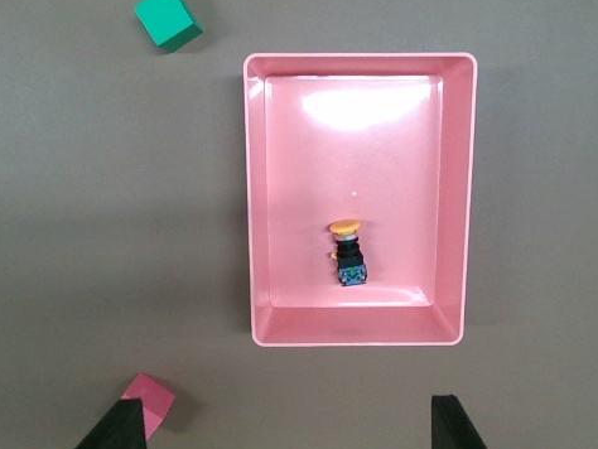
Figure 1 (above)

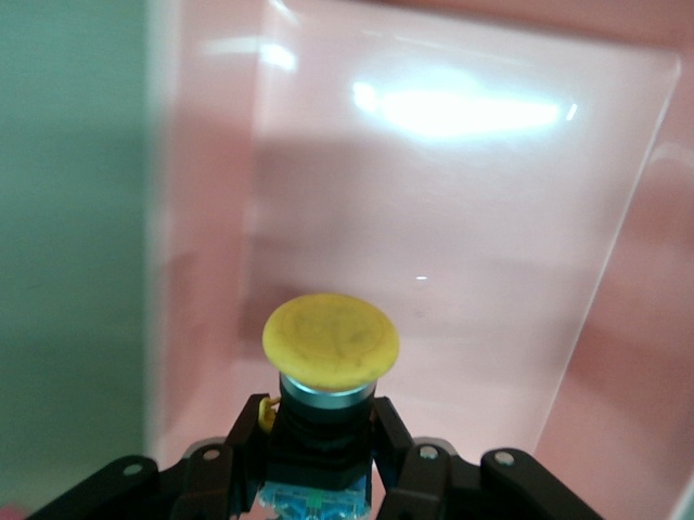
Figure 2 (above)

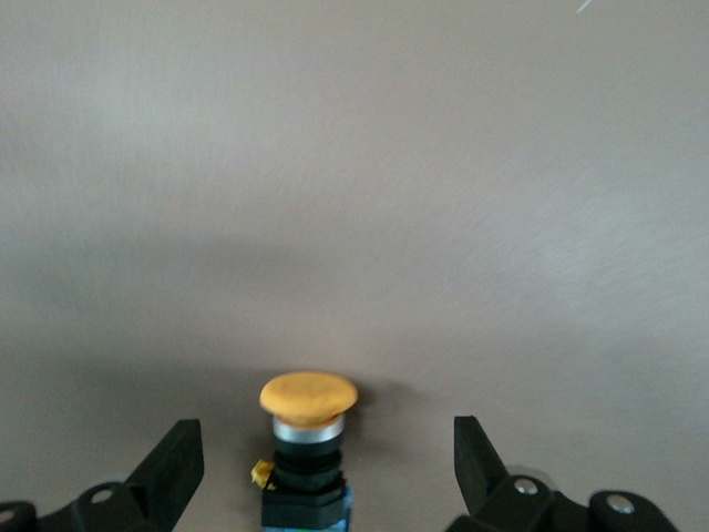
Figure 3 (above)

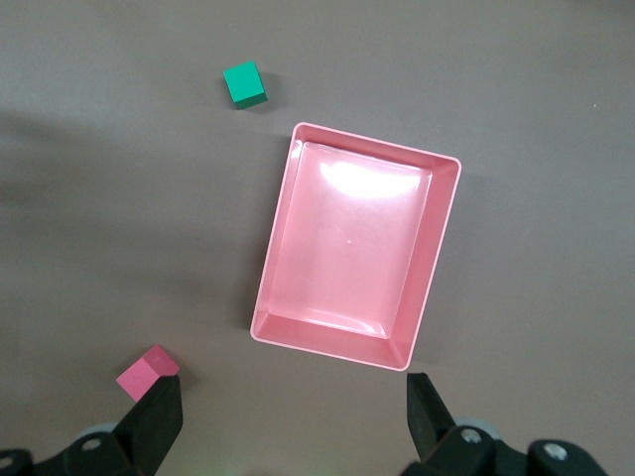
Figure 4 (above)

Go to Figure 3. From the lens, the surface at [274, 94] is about 18 cm away.
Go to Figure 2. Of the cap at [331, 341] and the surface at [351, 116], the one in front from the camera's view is the cap at [331, 341].
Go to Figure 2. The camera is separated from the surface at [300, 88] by 23 cm.
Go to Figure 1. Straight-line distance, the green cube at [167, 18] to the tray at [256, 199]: 22 cm.
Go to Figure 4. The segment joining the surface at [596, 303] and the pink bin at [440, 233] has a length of 34 cm.
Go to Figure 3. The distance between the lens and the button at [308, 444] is 17 cm.
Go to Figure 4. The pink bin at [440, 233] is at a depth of 56 cm.
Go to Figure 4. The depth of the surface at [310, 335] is 62 cm.
